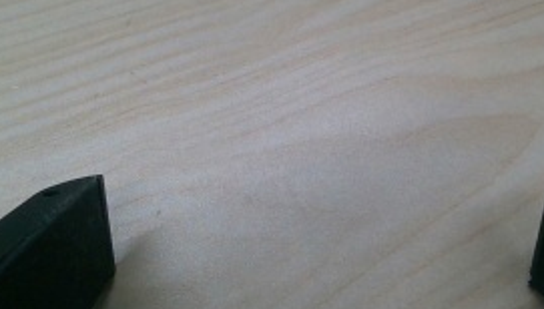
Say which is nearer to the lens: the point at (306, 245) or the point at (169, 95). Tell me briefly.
That would be the point at (306, 245).
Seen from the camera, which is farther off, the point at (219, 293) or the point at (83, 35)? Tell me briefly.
Looks like the point at (83, 35).
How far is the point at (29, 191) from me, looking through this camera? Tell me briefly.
About 10.7 centimeters.
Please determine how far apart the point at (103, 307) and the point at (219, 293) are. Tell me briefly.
2.5 centimeters
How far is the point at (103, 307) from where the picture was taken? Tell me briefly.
Looks like 9.4 centimeters.
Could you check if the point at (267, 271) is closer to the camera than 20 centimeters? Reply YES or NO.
YES.
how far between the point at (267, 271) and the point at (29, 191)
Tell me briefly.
6.2 centimeters
